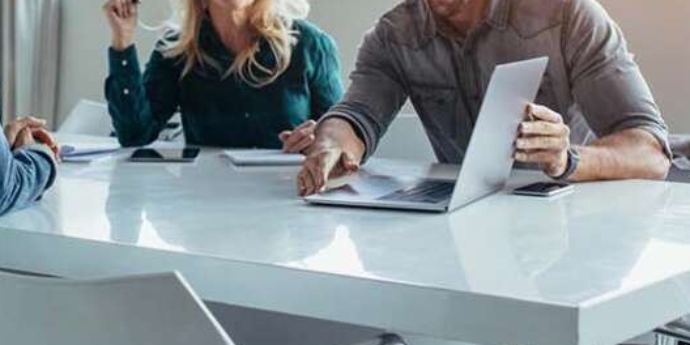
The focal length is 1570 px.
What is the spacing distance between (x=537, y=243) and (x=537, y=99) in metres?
1.03

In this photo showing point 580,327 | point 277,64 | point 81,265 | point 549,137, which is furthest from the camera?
point 277,64

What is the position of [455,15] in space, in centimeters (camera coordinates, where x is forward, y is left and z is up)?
(304, -21, 30)

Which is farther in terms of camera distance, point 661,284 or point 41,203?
point 41,203

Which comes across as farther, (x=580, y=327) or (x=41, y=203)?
(x=41, y=203)

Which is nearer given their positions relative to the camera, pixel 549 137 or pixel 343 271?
pixel 343 271

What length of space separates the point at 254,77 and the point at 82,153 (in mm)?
722

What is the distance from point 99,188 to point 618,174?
0.86m

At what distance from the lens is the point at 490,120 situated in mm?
2209

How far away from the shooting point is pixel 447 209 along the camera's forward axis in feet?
7.43

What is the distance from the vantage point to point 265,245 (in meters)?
1.98

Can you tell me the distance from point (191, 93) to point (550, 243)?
178 cm

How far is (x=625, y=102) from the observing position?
2.85 meters

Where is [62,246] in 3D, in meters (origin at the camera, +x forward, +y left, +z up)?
(2.06, 0.37, -0.10)

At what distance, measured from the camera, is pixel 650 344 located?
9.57ft

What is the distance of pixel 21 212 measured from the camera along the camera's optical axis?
225cm

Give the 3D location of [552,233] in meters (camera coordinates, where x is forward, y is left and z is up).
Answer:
(2.11, -0.27, -0.08)

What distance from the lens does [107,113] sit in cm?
376

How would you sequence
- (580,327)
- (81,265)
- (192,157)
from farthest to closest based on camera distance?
(192,157) → (81,265) → (580,327)

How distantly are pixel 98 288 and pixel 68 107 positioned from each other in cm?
388

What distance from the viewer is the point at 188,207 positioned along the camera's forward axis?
91.5 inches

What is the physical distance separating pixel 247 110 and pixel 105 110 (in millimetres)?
377

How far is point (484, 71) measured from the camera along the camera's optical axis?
3032 mm
